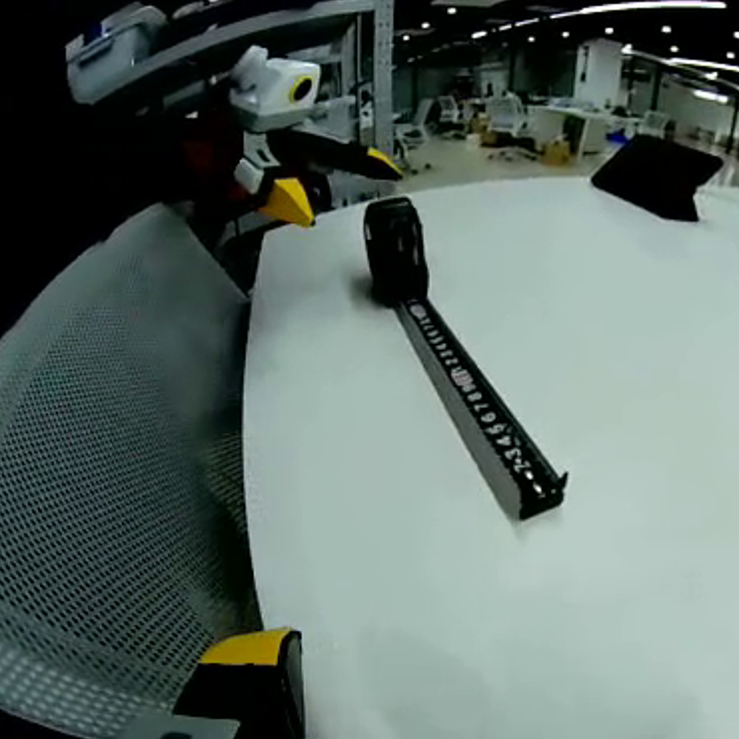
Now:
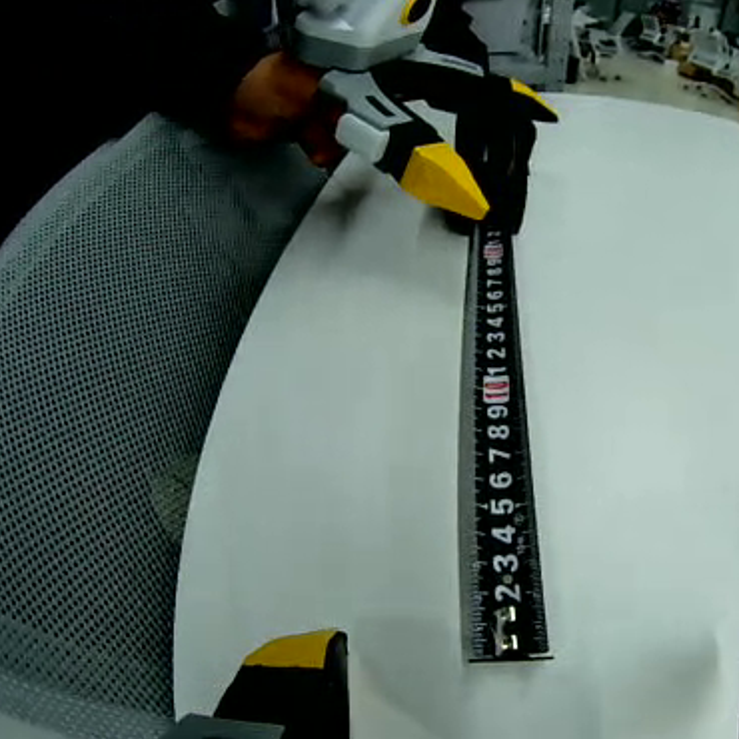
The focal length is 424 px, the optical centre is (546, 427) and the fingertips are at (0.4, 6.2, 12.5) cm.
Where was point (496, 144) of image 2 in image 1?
[375, 224]
